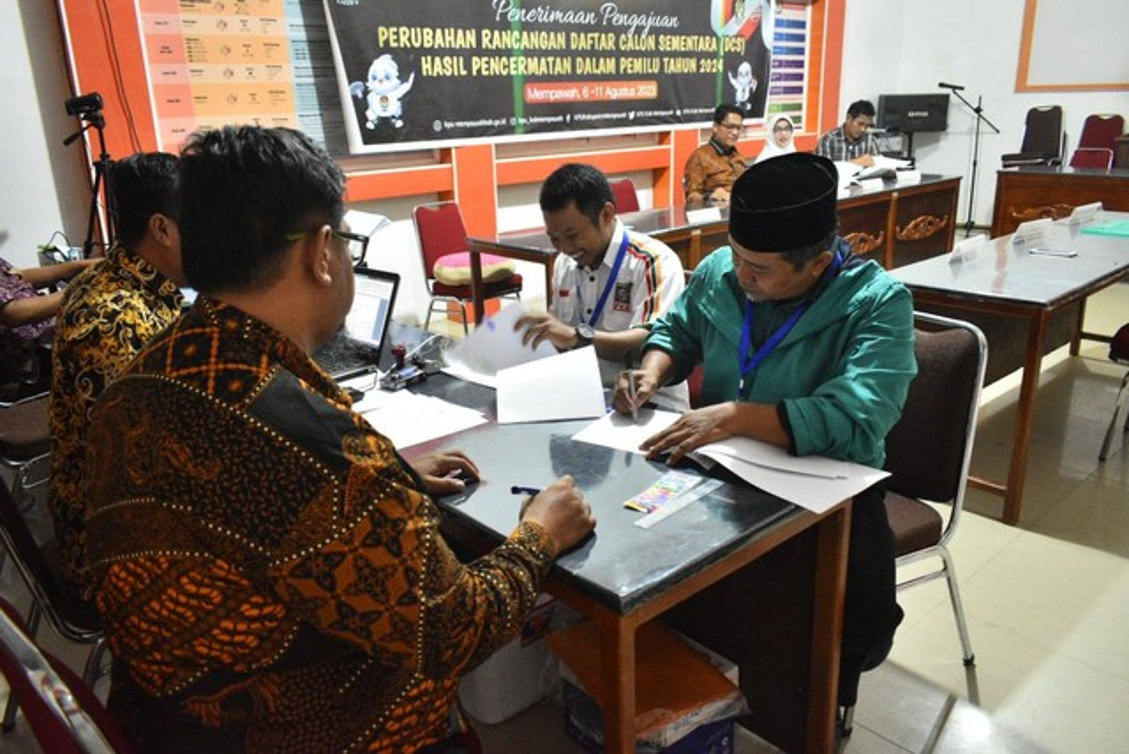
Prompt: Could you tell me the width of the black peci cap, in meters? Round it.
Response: 0.2

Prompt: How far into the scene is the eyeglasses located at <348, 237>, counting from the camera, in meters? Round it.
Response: 1.4

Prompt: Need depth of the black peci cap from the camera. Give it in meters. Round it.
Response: 1.9

